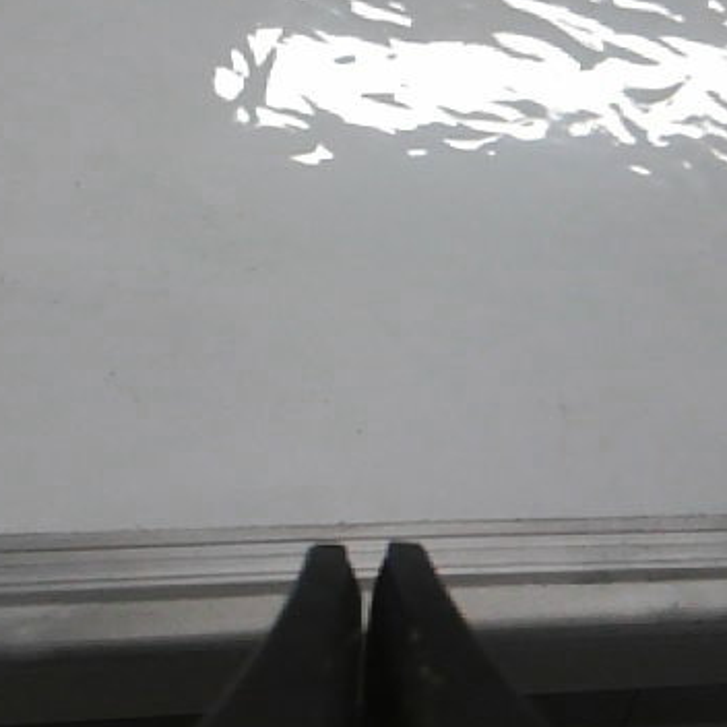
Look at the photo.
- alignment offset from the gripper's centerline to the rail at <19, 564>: Left: 5.5 cm, down: 2.1 cm.
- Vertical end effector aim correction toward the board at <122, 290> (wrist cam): Up.
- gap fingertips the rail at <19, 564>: 7.3 cm.
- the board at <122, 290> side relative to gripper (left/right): Left.
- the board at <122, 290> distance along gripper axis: 7.0 cm.
